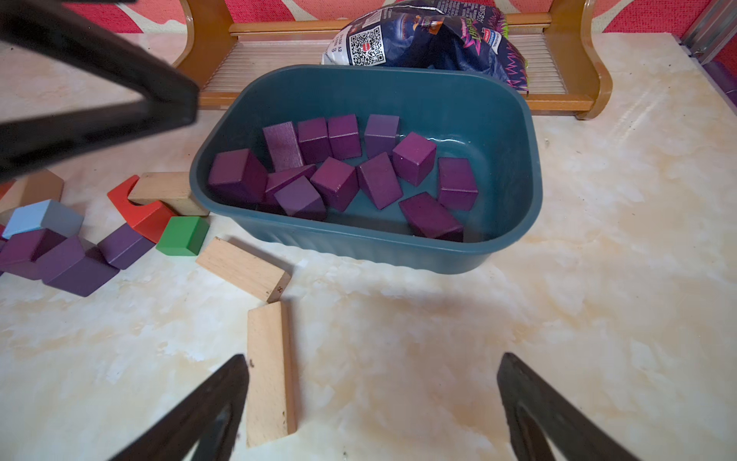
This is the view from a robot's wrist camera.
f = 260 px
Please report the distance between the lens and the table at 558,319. Roughly 18.2 centimetres.
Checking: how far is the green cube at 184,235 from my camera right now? Roughly 22.4 centimetres.
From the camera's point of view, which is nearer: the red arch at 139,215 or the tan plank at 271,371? The tan plank.
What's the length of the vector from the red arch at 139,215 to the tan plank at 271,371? Roughly 17.5 centimetres.
